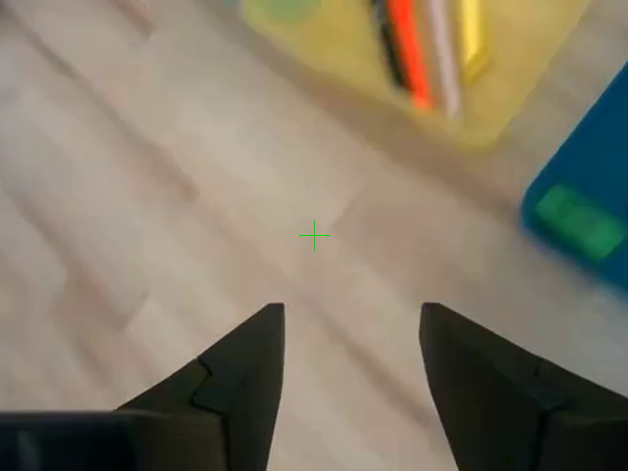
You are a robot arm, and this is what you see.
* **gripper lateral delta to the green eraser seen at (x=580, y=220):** right: 145 mm
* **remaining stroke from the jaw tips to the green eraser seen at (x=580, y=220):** 153 mm
